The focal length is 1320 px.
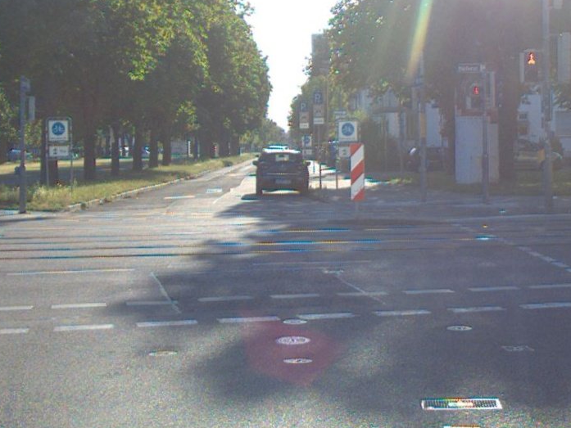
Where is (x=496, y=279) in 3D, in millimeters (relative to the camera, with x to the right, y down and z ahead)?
(2274, 674, 14219)

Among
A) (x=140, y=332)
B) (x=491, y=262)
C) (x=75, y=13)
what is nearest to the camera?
(x=140, y=332)

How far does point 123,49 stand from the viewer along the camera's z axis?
5525cm

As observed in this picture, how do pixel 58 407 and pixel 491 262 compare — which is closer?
pixel 58 407

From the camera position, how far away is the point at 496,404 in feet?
26.1

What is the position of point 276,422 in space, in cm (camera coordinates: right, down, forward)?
(-5, 112, 748)

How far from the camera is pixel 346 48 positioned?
4620 centimetres

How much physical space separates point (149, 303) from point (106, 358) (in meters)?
3.08

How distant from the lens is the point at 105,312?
12.3 meters

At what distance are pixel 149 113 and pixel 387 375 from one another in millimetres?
66663

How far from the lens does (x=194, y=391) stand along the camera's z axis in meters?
8.60

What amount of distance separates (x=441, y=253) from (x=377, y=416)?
944 cm

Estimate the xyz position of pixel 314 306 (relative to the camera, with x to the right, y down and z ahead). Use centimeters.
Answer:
(27, 81, 1224)

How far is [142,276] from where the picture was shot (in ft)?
49.7

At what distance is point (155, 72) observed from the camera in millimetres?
67248

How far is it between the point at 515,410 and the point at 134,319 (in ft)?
15.5

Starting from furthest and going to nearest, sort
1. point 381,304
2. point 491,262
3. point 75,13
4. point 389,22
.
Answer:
point 389,22 → point 75,13 → point 491,262 → point 381,304

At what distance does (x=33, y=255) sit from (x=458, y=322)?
850 centimetres

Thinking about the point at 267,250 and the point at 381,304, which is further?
the point at 267,250

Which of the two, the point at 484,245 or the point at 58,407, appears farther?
the point at 484,245

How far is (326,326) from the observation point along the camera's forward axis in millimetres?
11191

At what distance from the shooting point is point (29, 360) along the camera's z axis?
9.84m

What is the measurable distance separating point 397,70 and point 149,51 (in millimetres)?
17225
